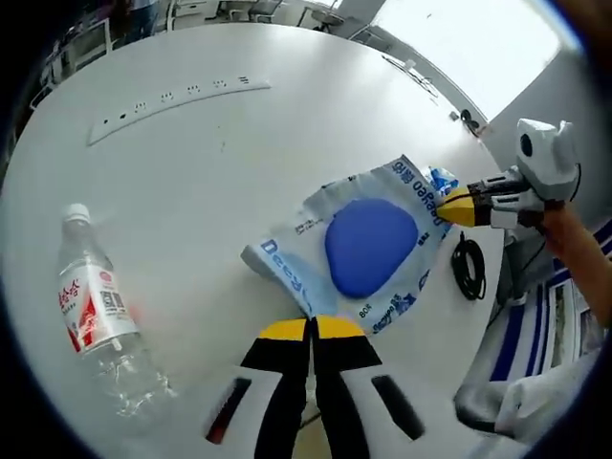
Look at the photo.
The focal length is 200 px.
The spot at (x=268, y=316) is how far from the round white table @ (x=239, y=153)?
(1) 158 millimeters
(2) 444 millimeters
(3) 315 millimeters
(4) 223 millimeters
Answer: 1
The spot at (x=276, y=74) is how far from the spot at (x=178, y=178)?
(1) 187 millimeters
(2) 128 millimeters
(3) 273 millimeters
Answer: 3
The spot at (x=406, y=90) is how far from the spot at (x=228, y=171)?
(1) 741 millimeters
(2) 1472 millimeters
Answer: 1
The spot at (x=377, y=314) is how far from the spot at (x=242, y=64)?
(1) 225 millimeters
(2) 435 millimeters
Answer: 2
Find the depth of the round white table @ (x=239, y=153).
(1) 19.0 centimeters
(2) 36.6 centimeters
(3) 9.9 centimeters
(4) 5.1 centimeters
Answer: 1
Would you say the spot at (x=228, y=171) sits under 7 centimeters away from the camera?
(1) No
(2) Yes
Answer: 1
